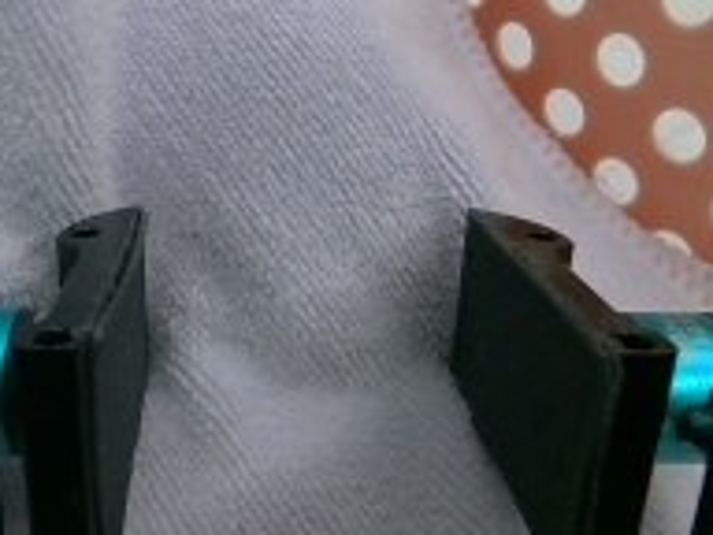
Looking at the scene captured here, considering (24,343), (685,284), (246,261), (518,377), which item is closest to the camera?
(24,343)

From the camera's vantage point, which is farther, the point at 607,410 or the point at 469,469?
the point at 469,469

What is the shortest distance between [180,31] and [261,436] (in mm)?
62

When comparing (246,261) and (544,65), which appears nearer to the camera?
(246,261)

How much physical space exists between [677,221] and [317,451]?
0.07m

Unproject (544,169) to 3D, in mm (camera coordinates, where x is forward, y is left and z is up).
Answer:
(155, -34, 18)

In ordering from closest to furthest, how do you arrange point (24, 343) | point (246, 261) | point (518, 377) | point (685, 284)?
point (24, 343) → point (518, 377) → point (246, 261) → point (685, 284)

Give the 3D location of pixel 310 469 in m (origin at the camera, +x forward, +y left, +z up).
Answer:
(0.106, 0.006, -0.026)

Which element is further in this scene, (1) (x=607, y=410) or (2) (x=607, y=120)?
(2) (x=607, y=120)

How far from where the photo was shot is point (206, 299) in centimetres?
11.6

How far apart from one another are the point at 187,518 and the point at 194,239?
4.0 centimetres

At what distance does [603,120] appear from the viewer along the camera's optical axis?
0.486ft

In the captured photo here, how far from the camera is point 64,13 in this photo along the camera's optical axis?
0.11 m

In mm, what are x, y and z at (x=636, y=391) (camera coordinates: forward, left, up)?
(78, -25, -11)

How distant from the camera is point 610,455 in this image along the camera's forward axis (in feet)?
0.26

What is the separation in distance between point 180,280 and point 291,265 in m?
0.02

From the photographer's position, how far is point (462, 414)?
11.7 cm

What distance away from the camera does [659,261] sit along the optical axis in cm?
14.3

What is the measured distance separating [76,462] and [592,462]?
0.158 feet

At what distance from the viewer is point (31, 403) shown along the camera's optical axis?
71 mm

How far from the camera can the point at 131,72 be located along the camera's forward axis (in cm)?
11.8

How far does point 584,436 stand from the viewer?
8.0cm

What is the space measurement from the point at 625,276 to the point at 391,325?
0.04 meters
